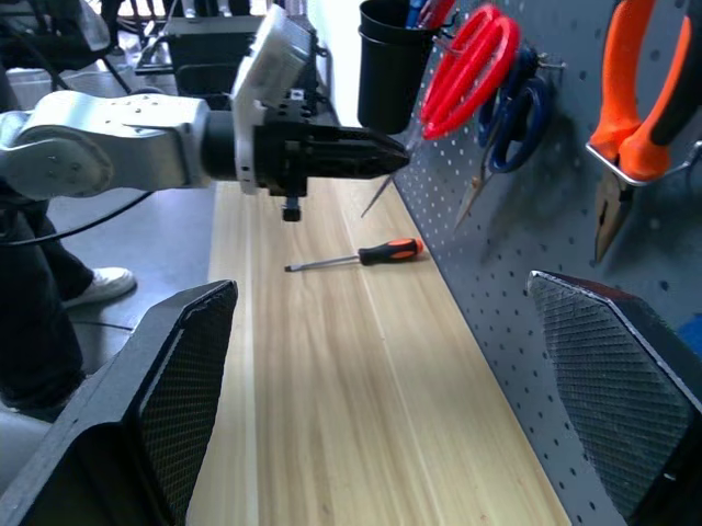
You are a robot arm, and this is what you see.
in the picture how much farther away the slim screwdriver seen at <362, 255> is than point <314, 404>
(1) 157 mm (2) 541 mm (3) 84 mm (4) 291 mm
(1) 157 mm
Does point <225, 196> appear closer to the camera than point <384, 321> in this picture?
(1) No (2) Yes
(1) No
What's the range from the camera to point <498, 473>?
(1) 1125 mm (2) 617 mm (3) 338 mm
(3) 338 mm
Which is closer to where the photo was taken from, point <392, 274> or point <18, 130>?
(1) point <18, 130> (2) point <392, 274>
(1) point <18, 130>
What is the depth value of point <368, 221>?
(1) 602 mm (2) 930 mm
(1) 602 mm
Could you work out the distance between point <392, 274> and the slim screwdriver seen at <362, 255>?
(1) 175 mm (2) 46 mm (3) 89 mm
(2) 46 mm
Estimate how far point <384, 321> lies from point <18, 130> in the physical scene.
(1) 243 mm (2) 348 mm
(2) 348 mm
